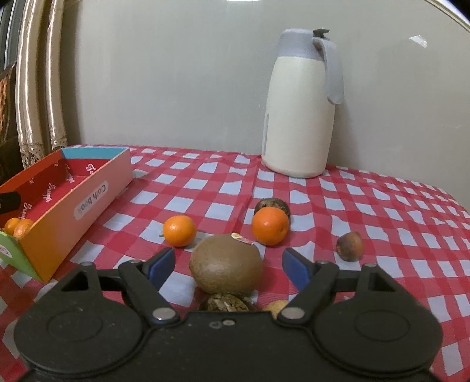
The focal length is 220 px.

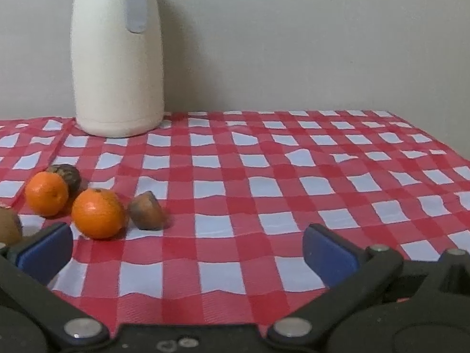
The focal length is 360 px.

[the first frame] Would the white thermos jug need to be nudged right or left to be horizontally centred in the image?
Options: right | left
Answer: left
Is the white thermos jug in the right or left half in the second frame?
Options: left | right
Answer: left
